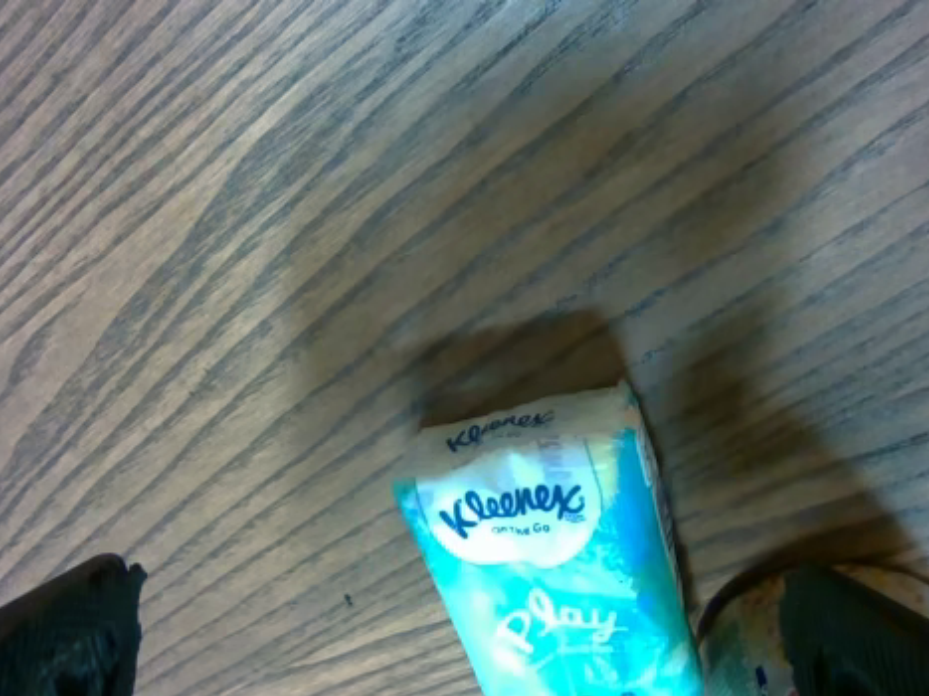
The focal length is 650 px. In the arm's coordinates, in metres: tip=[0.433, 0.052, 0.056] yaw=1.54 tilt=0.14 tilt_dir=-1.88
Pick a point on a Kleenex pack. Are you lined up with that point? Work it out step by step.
Kleenex pack: at (528, 494)
Where the gripper would land: (500, 460)
Error right in the image ~ 0.006 m
Error up in the image ~ -0.006 m
Image right, in the arm's axes = (cos(yaw), sin(yaw)) = (cos(1.54), sin(1.54)) = (0.031, 1.000)
Image up, in the arm's axes = (-sin(yaw), cos(yaw)) = (-1.000, 0.031)
Move = error right * image right + error up * image up = 0.006 * (0.031, 1.000) + (-0.006) * (-1.000, 0.031) = (0.006, 0.006) m
Target = tip + move = (0.433, 0.052) + (0.006, 0.006) = (0.439, 0.058) m
Length of the move = sqrt(0.006**2 + 0.006**2) = 0.008 m
Lined up (within 0.02 m)? 0.008 < 0.02, so yes
